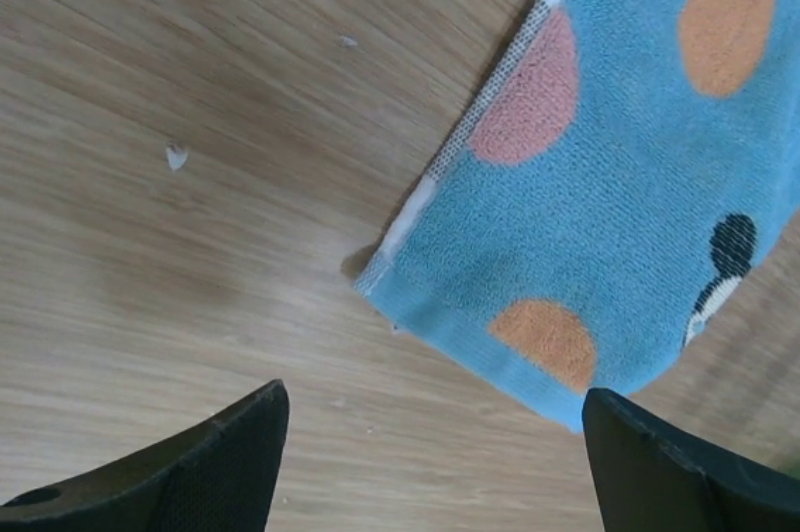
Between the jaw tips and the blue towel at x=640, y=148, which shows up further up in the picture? In the picture, the blue towel at x=640, y=148 appears further up.
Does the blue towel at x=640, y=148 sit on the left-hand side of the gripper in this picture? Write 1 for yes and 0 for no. 0
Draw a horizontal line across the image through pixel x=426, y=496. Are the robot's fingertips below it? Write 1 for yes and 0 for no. 0.
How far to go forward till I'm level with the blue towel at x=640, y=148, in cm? Around 8.1 cm to go.
